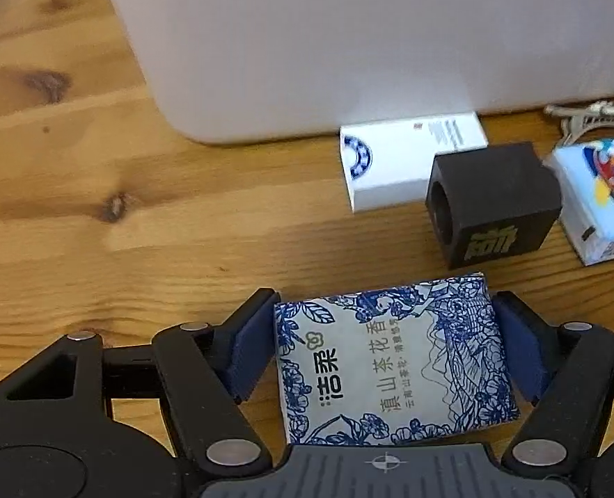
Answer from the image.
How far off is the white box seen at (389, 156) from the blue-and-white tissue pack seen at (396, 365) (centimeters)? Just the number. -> 9.7
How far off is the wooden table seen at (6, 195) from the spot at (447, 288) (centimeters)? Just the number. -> 21.1
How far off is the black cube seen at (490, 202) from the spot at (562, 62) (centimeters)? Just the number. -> 7.5
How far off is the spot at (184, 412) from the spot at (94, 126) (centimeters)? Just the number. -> 20.6
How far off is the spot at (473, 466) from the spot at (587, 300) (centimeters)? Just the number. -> 14.5
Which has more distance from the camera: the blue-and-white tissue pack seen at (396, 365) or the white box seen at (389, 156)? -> white box
